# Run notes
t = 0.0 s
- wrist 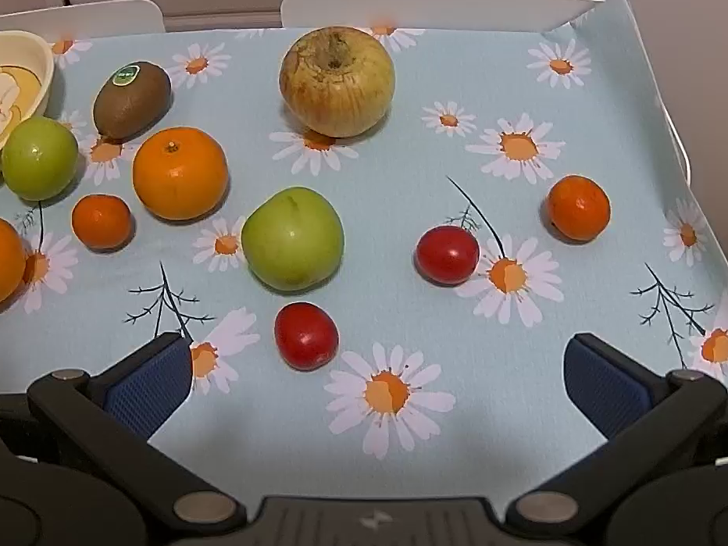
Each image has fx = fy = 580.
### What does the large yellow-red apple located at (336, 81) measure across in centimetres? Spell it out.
seven centimetres

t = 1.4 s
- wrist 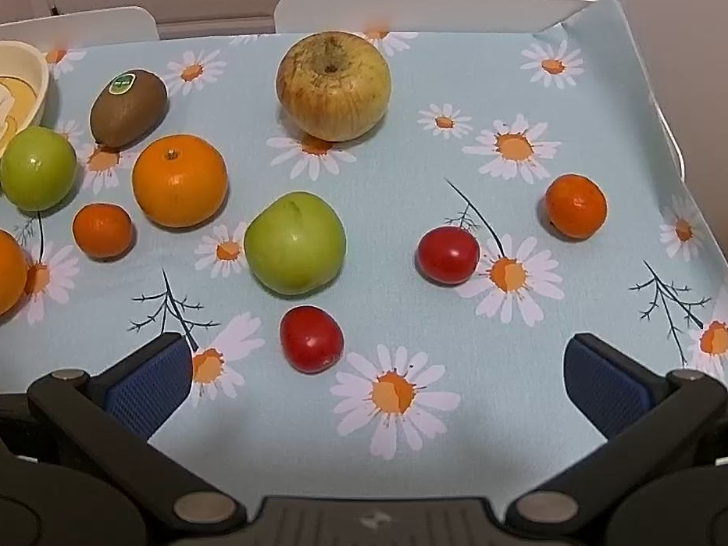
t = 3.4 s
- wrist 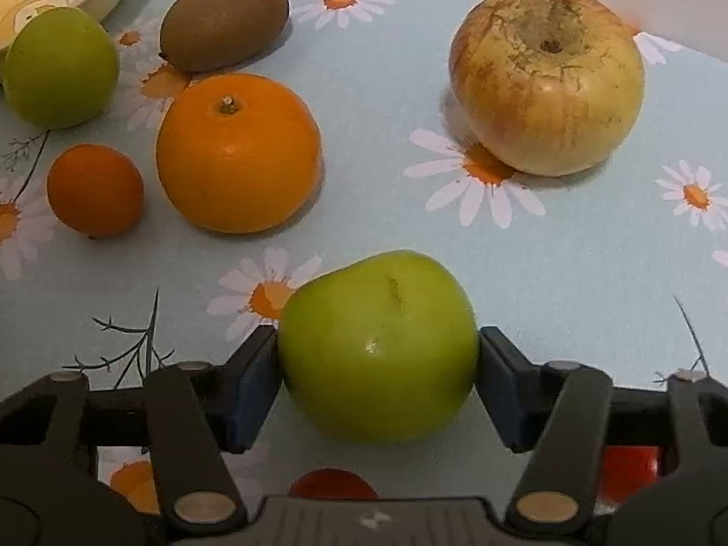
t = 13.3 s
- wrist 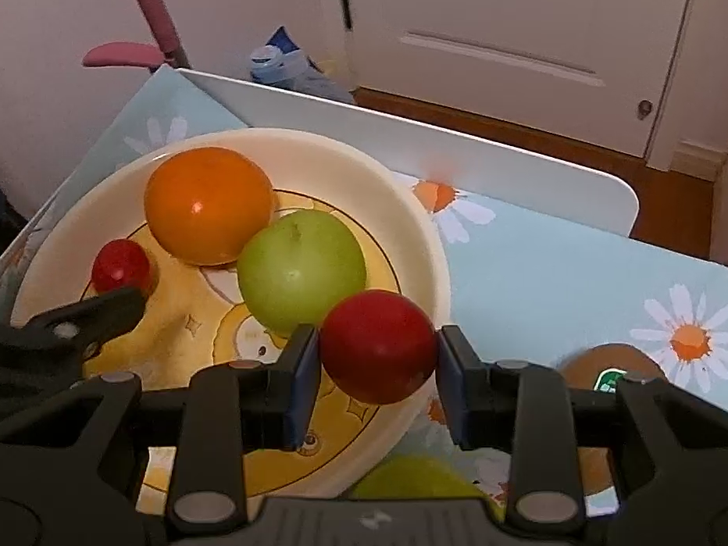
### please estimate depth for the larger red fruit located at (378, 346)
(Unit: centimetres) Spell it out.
thirteen centimetres

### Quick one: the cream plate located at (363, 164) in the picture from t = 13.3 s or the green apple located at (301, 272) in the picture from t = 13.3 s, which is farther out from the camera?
the cream plate

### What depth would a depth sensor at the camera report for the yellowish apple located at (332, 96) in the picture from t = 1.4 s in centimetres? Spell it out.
thirty-four centimetres

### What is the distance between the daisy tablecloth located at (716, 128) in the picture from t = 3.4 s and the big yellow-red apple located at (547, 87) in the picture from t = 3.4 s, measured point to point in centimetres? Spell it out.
twelve centimetres

